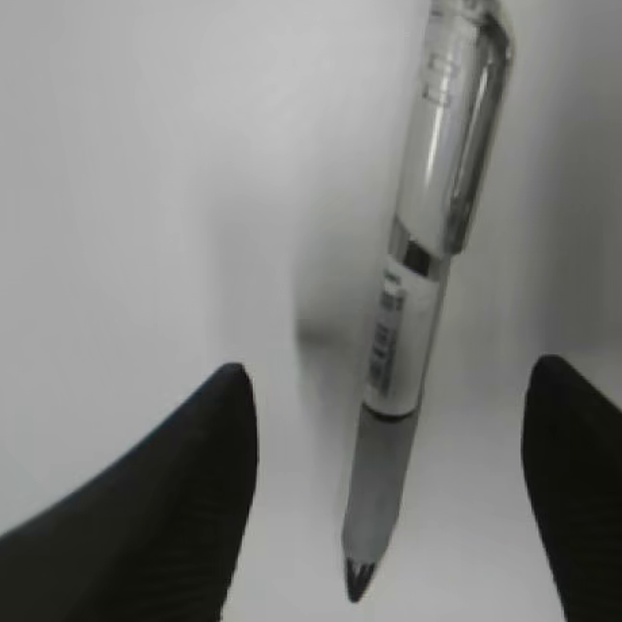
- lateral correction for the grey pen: Right
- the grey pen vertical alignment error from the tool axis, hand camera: Up: 6.2 cm
